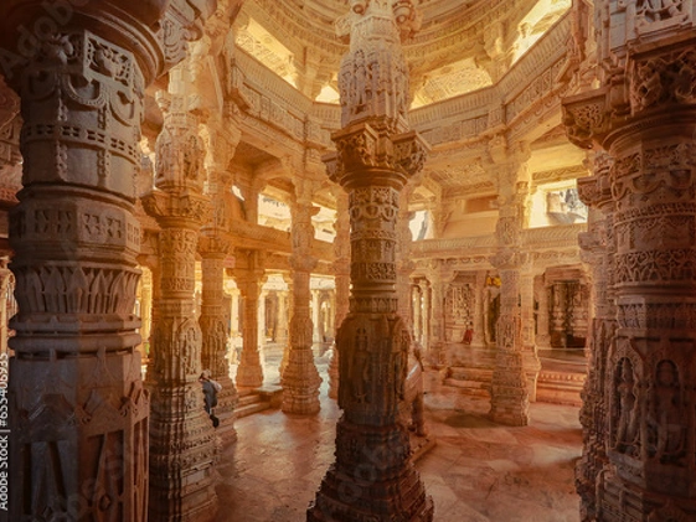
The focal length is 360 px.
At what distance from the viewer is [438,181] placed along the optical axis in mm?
16208

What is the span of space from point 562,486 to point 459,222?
1242 centimetres

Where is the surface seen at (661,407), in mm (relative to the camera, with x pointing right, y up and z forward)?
(2114, -984, 2376)

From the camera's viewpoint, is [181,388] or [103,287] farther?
[181,388]

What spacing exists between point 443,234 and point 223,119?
11299mm

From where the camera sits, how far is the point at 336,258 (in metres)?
10.7

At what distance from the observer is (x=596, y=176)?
13.8 feet

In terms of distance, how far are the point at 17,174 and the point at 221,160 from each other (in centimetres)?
390

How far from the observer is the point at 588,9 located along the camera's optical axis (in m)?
4.36

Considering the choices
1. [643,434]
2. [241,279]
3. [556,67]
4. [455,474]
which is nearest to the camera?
[643,434]

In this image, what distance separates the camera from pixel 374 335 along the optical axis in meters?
3.71

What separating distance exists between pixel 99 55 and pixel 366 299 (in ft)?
9.36

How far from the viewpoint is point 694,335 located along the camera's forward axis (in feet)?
7.83

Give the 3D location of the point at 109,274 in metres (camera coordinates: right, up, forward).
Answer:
(-1.06, -0.06, 1.64)

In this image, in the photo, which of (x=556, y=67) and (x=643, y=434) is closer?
(x=643, y=434)

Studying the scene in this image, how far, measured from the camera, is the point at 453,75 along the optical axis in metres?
13.1

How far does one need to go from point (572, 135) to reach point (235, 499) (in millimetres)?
6142

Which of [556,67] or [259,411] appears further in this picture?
[259,411]

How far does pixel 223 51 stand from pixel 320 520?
26.5 ft

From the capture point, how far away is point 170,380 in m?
4.82

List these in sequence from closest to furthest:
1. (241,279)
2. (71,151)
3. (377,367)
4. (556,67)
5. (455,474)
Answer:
1. (71,151)
2. (377,367)
3. (455,474)
4. (556,67)
5. (241,279)

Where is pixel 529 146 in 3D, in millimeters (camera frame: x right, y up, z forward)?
(4487, 2824, 8820)

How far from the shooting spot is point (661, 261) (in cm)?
246
